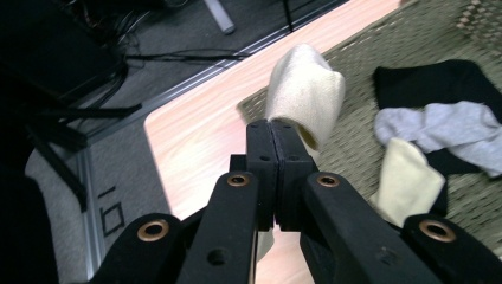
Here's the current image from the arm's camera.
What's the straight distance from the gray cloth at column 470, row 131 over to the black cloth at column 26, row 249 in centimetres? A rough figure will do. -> 144cm.
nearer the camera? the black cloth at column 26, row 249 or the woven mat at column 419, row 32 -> The woven mat.
